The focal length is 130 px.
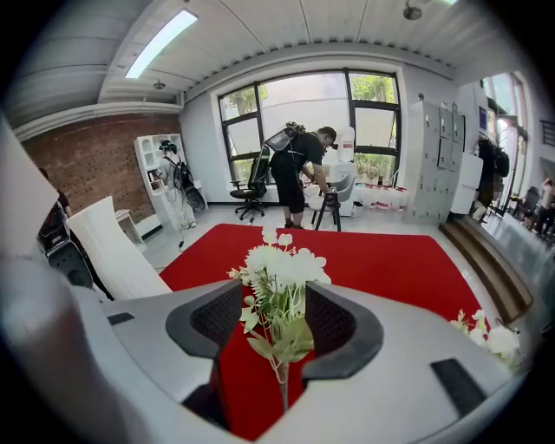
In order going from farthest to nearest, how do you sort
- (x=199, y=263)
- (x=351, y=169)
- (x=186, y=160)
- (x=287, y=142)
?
(x=186, y=160), (x=351, y=169), (x=287, y=142), (x=199, y=263)

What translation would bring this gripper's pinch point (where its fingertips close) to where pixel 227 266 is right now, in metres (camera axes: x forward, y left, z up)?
(0.204, 0.112, -0.069)

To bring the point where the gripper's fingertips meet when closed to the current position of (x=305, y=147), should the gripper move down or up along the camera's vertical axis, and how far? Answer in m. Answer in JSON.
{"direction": "up", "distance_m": 0.733}

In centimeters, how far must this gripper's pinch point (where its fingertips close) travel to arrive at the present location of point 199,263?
30.5

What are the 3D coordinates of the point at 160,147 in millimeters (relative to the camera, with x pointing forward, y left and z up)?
(1706, 2001, 1243)

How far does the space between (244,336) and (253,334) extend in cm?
1.8

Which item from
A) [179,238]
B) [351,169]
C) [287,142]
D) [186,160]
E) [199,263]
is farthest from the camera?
[186,160]

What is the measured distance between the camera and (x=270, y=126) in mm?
2328

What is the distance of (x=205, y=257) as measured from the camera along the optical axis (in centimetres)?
34.5

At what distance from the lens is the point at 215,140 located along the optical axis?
250.9 cm

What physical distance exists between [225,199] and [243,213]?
3.485 feet

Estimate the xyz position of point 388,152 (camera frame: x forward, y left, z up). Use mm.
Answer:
(1852, -2145, 1249)

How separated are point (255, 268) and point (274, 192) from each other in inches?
96.85

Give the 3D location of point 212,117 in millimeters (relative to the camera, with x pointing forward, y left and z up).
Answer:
(2262, 1331, 2176)

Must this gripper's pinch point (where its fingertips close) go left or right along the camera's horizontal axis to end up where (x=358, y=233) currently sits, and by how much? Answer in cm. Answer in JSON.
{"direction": "right", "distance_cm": 26.5}

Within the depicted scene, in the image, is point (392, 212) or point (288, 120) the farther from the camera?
point (288, 120)

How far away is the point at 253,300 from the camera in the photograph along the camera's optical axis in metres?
0.21

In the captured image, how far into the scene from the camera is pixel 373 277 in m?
0.23

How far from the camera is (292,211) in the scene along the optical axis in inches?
61.31

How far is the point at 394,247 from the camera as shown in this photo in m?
0.28

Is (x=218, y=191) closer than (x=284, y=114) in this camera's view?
No

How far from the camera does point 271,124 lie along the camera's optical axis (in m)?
2.31

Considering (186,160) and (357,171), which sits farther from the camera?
(186,160)

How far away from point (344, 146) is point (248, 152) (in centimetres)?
204.3

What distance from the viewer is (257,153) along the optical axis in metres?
2.72

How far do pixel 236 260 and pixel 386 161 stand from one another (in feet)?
9.96

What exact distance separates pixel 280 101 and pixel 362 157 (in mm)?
1913
